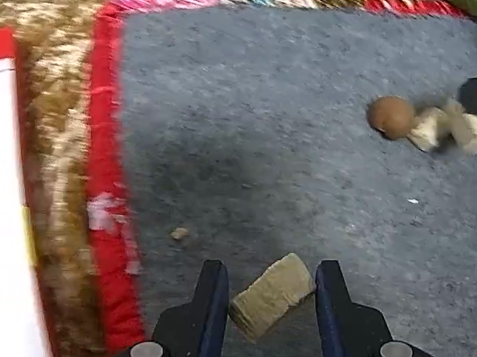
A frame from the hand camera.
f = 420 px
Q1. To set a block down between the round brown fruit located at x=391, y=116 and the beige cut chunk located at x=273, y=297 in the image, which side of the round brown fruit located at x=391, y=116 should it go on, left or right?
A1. Left.

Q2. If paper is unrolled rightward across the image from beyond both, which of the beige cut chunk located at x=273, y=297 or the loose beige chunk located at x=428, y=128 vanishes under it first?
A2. The beige cut chunk.

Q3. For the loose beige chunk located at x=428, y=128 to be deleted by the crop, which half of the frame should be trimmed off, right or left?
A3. Right.

